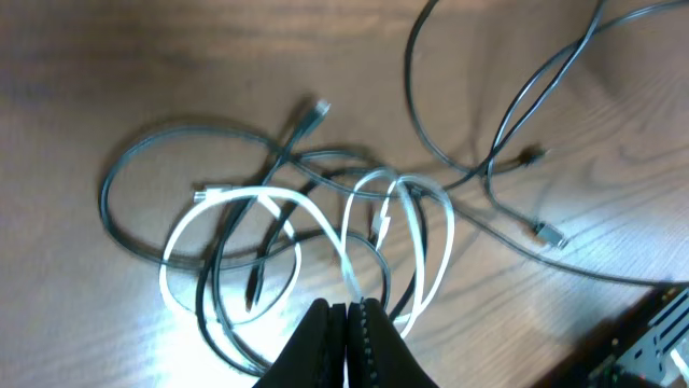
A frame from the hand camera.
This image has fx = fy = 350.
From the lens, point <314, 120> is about 252 millimeters away.
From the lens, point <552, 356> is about 370 millimeters away.
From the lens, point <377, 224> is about 279 millimeters away.
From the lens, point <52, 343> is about 194 millimeters away.
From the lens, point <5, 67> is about 184 millimeters away.
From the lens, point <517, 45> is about 341 millimeters away.
